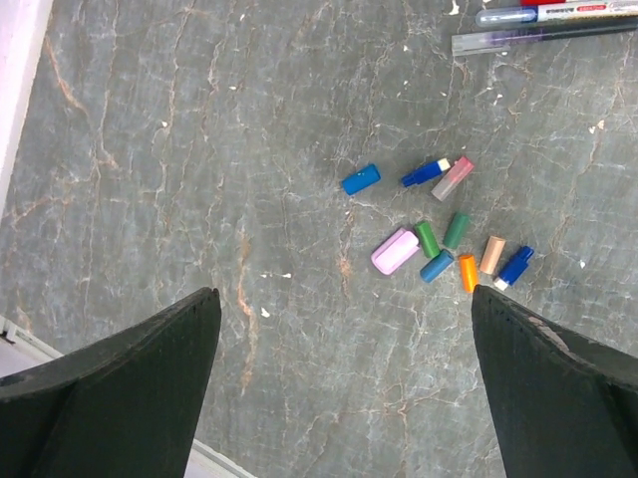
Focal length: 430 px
Q1. Which one is deeper in the image, the spot at pixel (573, 415) or the loose pen caps seen at (428, 239)?
A: the loose pen caps seen at (428, 239)
B: the spot at pixel (573, 415)
A1. A

Q2. How much distance separates the camera from the spot at pixel (385, 454)?
A: 30 inches
B: 9 inches
C: 5 inches
D: 17 inches
A2. D

Q3. Relative to the camera, is the spot at pixel (234, 391) farther off than the spot at pixel (46, 432)?
A: Yes
B: No
A3. A

Q4. how far away is the spot at pixel (295, 271) from the camera in this shot
A: 45 inches
B: 16 inches
C: 27 inches
D: 10 inches
A4. B

Q5. the depth at the spot at pixel (439, 211)?
A: 8 inches
B: 26 inches
C: 48 inches
D: 14 inches
A5. D

